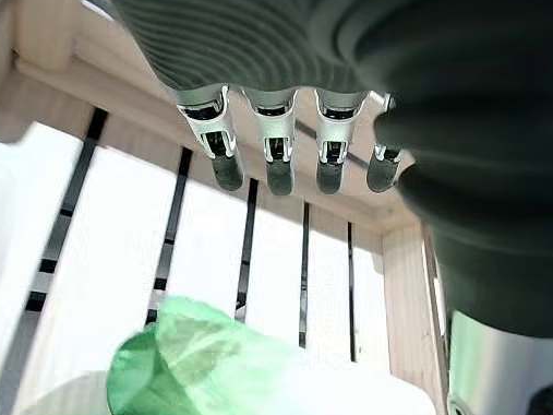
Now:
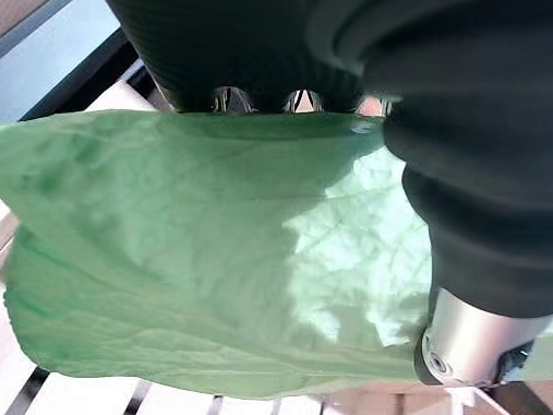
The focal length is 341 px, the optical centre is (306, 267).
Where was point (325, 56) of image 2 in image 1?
on the gripper
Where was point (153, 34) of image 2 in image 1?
on the gripper
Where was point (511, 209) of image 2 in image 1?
on the gripper
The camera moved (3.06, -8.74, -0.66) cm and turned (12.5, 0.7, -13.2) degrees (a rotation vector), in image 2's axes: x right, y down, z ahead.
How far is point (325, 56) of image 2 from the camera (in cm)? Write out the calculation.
Same point in image 1: it moves with the camera, so can't triangulate
Depth by eye ≈ 6.5 cm
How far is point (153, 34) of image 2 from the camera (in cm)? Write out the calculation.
Same point in image 1: it moves with the camera, so can't triangulate
Depth by eye ≈ 6.8 cm
